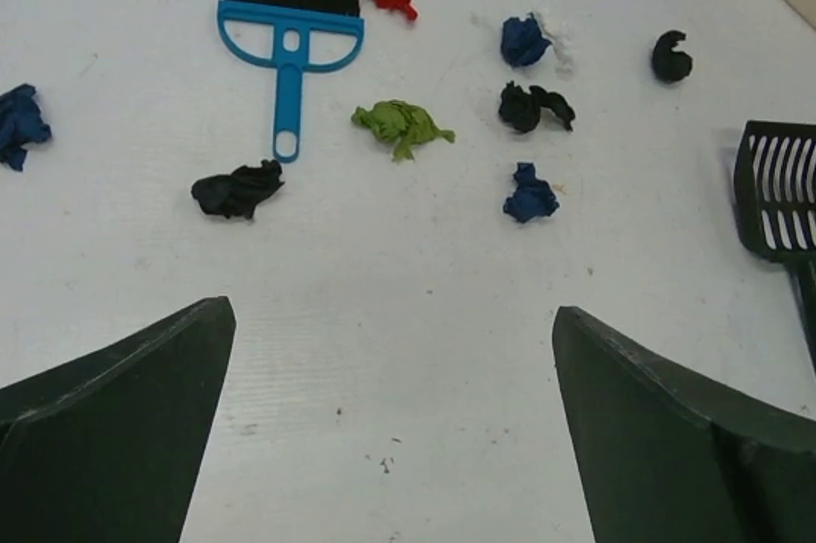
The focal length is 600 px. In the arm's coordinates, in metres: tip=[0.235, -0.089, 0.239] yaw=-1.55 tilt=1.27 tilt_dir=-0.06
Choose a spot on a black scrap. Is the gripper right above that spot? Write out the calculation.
Black scrap: pixel (238, 191)
Spot straight below the gripper: (311, 412)
Offset right in the image ≈ -0.057 m
Offset up in the image ≈ 0.131 m
Image right, in the arm's axes = (cos(yaw), sin(yaw)) = (cos(-1.55), sin(-1.55)) = (0.021, -1.000)
Image up, in the arm's axes = (-sin(yaw), cos(yaw)) = (1.000, 0.021)
Move = offset right × image right + offset up × image up = -0.057 × (0.021, -1.000) + 0.131 × (1.000, 0.021) = (0.130, 0.060) m
New position = tip + move = (0.235, -0.089) + (0.130, 0.060) = (0.365, -0.029) m
Length of the move = √(0.130² + 0.060²) = 0.143 m
Lined up (within 0.02 m)? 0.143 ≥ 0.02, so no
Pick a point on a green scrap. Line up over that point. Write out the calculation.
Green scrap: pixel (400, 128)
Spot straight below the gripper: (311, 412)
Offset right in the image ≈ 0.044 m
Offset up in the image ≈ 0.187 m
Image right, in the arm's axes = (cos(yaw), sin(yaw)) = (cos(-1.55), sin(-1.55)) = (0.021, -1.000)
Image up, in the arm's axes = (-sin(yaw), cos(yaw)) = (1.000, 0.021)
Move = offset right × image right + offset up × image up = 0.044 × (0.021, -1.000) + 0.187 × (1.000, 0.021) = (0.188, -0.040) m
New position = tip + move = (0.235, -0.089) + (0.188, -0.040) = (0.423, -0.129) m
Length of the move = √(0.188² + (-0.040)²) = 0.192 m
Lined up already (within 0.02 m)? 0.192 ≥ 0.02, so no
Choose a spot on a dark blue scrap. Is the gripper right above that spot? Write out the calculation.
Dark blue scrap: pixel (9, 124)
Spot straight below the gripper: (311, 412)
Offset right in the image ≈ -0.197 m
Offset up in the image ≈ 0.160 m
Image right, in the arm's axes = (cos(yaw), sin(yaw)) = (cos(-1.55), sin(-1.55)) = (0.021, -1.000)
Image up, in the arm's axes = (-sin(yaw), cos(yaw)) = (1.000, 0.021)
Move = offset right × image right + offset up × image up = -0.197 × (0.021, -1.000) + 0.160 × (1.000, 0.021) = (0.156, 0.200) m
New position = tip + move = (0.235, -0.089) + (0.156, 0.200) = (0.391, 0.111) m
Length of the move = √(0.156² + 0.200²) = 0.254 m
Lined up (within 0.02 m)? 0.254 ≥ 0.02, so no
